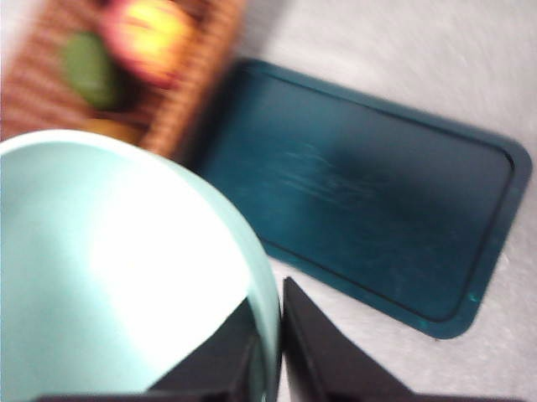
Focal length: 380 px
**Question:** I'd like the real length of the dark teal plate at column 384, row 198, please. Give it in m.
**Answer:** 0.272 meters.

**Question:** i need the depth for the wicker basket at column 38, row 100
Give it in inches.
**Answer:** 15.1 inches.

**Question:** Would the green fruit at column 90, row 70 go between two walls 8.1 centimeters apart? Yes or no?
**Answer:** Yes.

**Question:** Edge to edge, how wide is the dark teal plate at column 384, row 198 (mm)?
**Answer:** 159 millimeters.

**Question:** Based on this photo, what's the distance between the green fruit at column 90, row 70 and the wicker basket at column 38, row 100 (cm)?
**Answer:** 9.1 centimeters.

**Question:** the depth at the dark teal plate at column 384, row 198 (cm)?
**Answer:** 31.0 centimeters.

